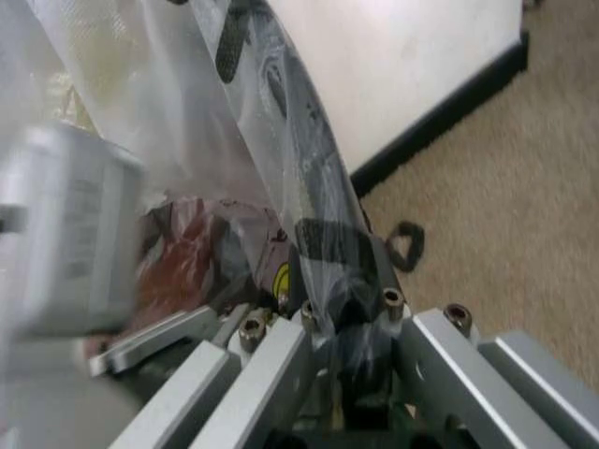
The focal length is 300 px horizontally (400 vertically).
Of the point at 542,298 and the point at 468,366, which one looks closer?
the point at 468,366

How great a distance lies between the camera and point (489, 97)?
1.684 feet

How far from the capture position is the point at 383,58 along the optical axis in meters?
0.430

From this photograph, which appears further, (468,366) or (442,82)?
(442,82)

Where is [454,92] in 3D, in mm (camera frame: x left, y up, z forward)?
(-257, 164, 495)

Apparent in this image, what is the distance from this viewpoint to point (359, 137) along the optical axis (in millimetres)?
493

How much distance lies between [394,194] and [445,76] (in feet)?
0.519

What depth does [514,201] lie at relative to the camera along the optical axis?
43.4 centimetres

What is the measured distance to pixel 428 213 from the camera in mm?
489

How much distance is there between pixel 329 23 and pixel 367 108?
0.390ft

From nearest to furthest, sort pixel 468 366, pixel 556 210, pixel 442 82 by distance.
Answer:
pixel 468 366
pixel 556 210
pixel 442 82

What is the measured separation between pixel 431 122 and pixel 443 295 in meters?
0.221

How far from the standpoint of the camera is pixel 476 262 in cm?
42.7

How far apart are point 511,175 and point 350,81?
0.262 meters

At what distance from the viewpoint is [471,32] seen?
0.446 meters

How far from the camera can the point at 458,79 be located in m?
0.485

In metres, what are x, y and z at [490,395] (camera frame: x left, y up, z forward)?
(-0.039, -0.026, 0.061)
